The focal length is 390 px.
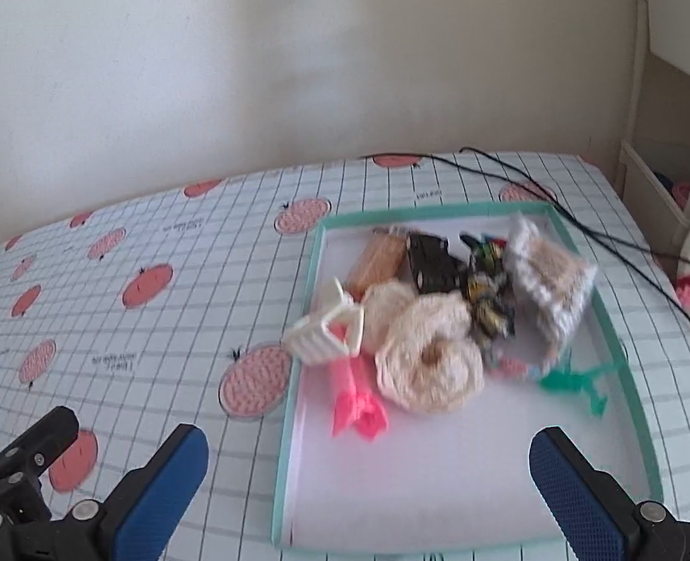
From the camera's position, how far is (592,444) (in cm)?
19.9

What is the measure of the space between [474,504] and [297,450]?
0.119 meters

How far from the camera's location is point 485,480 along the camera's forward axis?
20.3 cm

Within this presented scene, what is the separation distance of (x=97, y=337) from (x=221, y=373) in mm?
183

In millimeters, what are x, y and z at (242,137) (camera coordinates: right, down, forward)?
(-165, -232, 583)

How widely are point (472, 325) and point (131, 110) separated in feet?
2.090

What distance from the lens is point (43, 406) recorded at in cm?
30.7

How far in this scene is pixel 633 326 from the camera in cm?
25.5

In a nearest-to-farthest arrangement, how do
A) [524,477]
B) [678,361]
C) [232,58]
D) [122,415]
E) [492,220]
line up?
[524,477], [678,361], [122,415], [492,220], [232,58]

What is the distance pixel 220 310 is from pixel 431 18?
1.455 feet

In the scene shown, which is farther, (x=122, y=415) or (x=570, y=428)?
(x=122, y=415)

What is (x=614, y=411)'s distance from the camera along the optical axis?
0.209 metres

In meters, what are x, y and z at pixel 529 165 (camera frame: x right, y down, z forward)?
(0.231, -0.150, 0.440)

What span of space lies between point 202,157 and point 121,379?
1.394ft

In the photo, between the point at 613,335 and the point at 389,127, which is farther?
the point at 389,127

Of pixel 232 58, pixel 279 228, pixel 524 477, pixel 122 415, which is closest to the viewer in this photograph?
pixel 524 477

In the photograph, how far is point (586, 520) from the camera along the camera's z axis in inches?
2.46

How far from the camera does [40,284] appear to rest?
483 millimetres

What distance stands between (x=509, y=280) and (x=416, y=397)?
10.5 centimetres

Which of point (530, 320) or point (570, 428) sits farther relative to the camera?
point (530, 320)

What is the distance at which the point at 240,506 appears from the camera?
219 millimetres

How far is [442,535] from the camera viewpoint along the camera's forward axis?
0.185 meters

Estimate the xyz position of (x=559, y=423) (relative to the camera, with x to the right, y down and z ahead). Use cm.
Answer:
(14.1, 9.3, 21.6)
